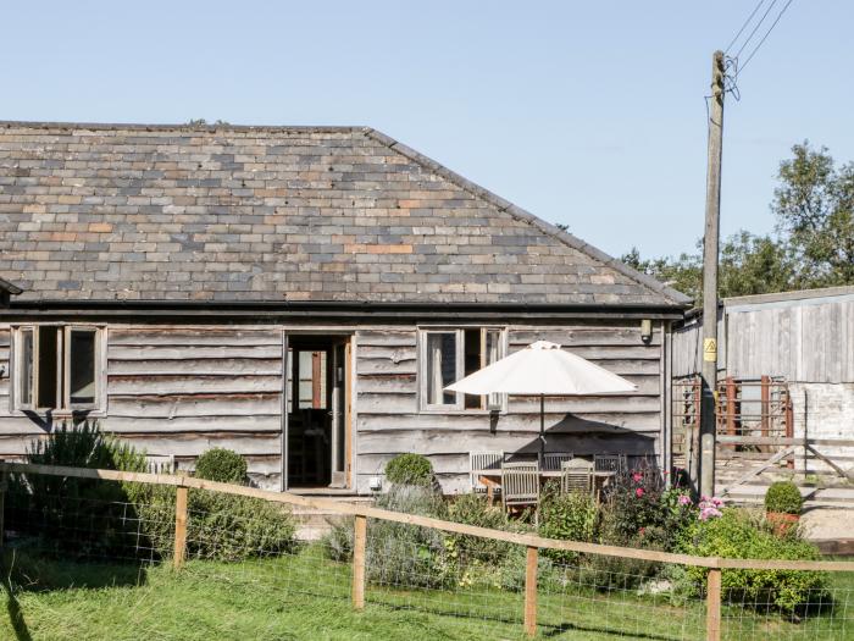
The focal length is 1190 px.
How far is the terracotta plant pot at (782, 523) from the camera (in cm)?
1247.7
